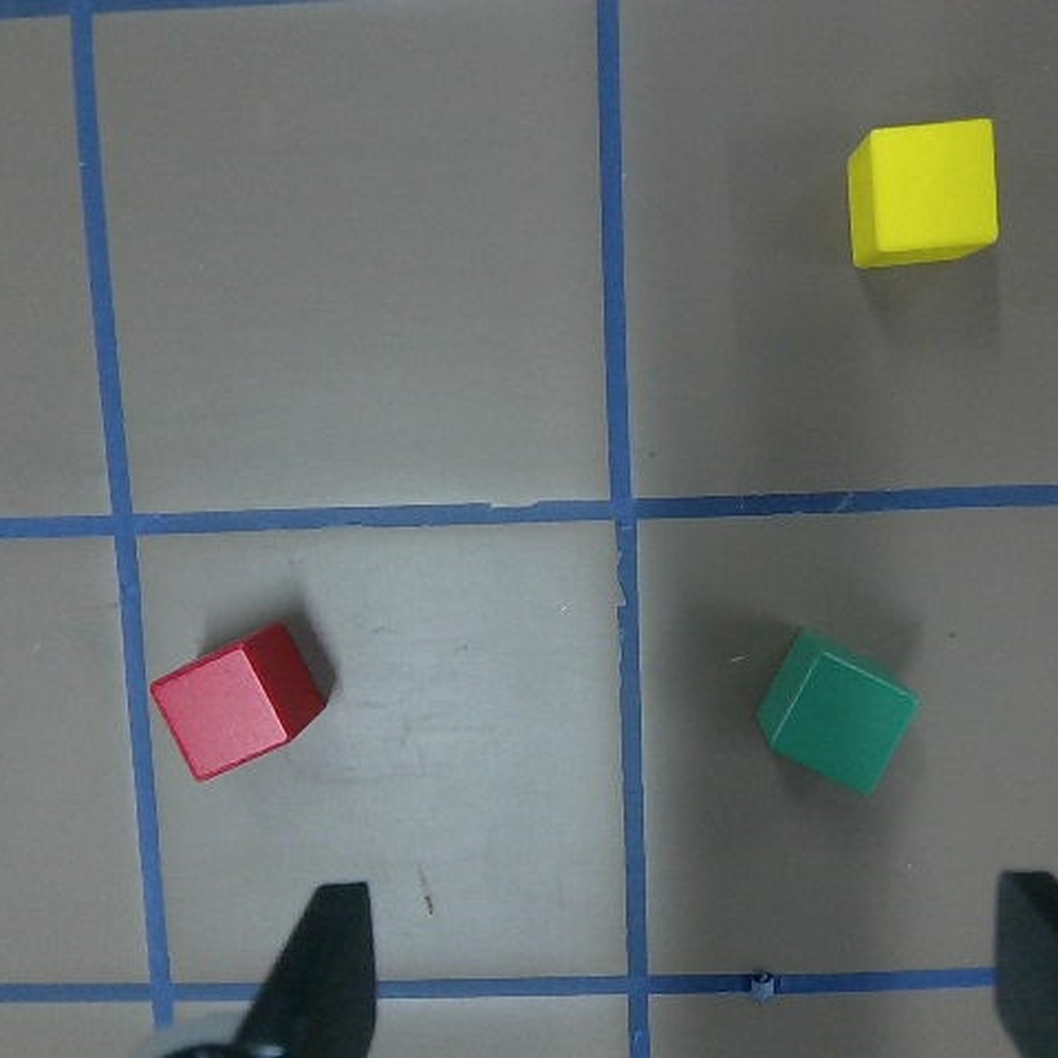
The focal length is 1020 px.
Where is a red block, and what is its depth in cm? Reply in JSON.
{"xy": [245, 699], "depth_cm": 44.5}
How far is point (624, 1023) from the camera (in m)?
0.514
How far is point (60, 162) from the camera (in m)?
0.472
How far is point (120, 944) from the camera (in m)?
0.516
